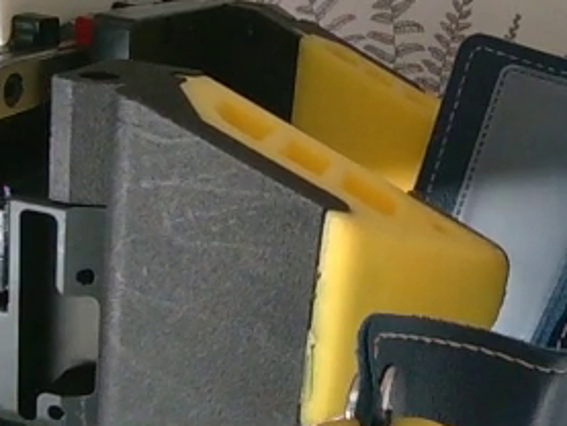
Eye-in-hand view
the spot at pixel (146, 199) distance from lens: 12.1 centimetres
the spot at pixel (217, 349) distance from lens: 12.5 centimetres
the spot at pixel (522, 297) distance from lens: 14.1 centimetres
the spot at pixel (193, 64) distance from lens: 18.5 centimetres
